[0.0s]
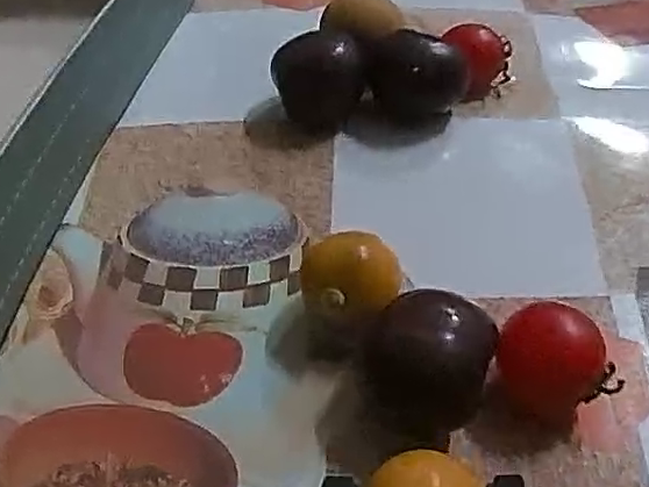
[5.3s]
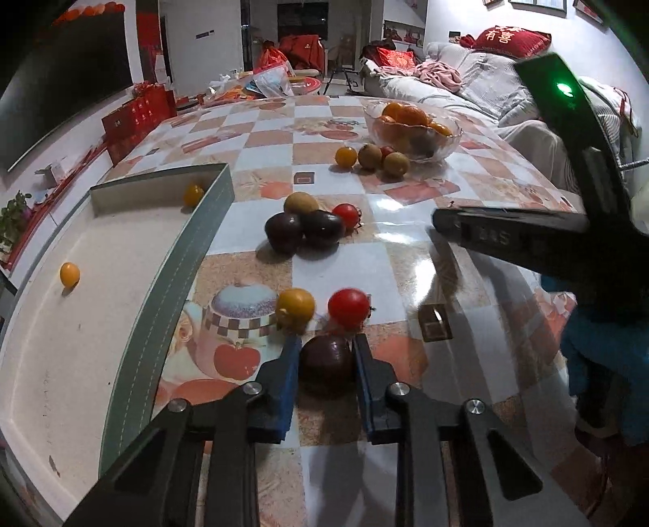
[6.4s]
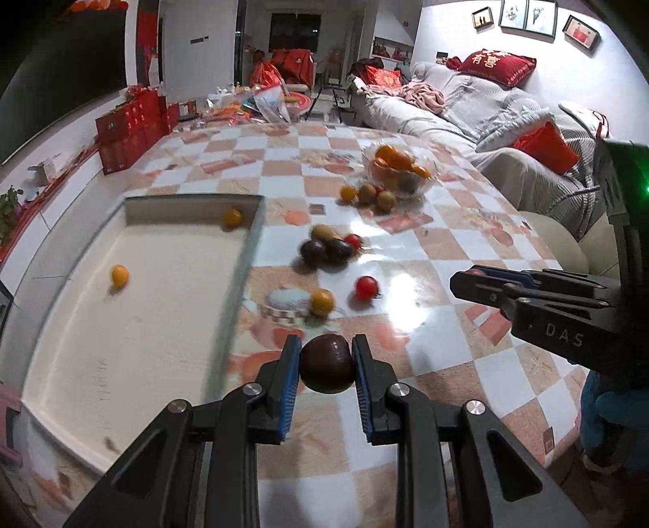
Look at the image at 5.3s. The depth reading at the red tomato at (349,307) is 0.125 m.
